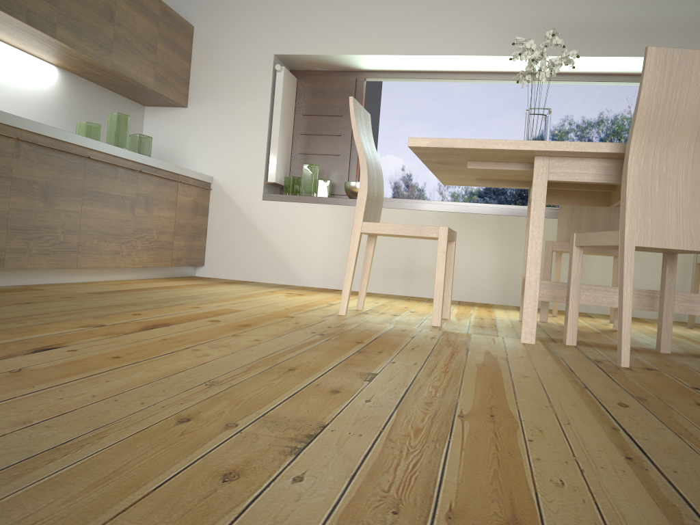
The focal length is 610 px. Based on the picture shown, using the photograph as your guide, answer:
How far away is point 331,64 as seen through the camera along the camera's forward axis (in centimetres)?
489

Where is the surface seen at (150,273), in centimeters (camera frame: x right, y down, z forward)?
(-138, 20, 417)

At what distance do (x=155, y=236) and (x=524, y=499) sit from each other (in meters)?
3.66

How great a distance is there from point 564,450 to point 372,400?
0.39m

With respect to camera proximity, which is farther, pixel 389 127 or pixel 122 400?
pixel 389 127

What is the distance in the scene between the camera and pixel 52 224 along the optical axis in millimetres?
3099

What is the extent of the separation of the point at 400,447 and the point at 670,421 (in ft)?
2.17

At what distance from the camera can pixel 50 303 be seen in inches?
94.4

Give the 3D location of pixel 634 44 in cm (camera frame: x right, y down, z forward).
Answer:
(196, -138, 418)

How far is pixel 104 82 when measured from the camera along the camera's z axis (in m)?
4.27

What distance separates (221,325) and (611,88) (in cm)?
377

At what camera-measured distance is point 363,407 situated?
3.84 feet

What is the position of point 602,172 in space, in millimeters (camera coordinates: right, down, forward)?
(944, -268, 2265)

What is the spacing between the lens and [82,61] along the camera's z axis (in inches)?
149

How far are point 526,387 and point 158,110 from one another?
4.25 meters

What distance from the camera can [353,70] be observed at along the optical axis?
4989 mm

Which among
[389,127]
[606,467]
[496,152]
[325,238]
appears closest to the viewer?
[606,467]

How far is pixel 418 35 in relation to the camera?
14.8 feet

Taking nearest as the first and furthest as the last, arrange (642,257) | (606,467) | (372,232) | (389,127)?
(606,467), (372,232), (642,257), (389,127)

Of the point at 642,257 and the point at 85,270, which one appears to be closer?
the point at 85,270

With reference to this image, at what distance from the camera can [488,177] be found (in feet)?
9.93

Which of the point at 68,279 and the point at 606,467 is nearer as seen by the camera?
the point at 606,467

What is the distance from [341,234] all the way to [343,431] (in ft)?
11.8
